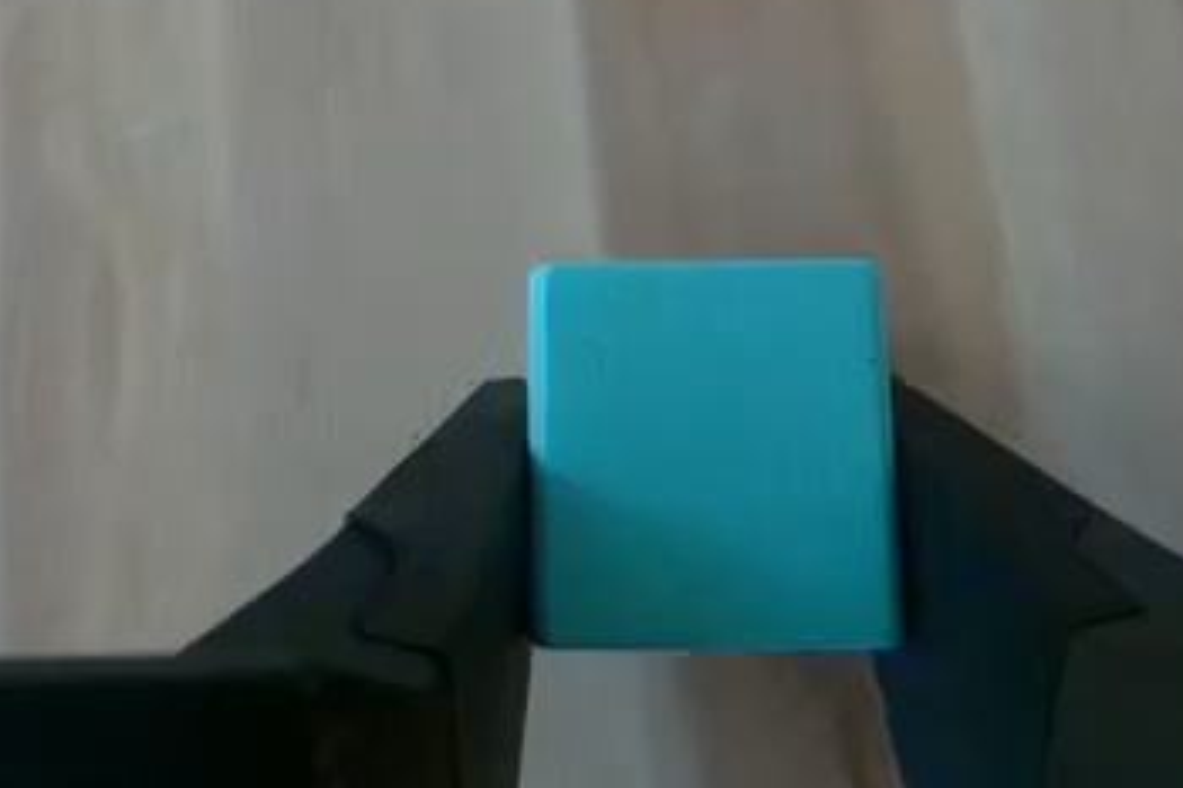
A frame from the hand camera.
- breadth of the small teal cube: 3 cm
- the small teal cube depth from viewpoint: 9 cm
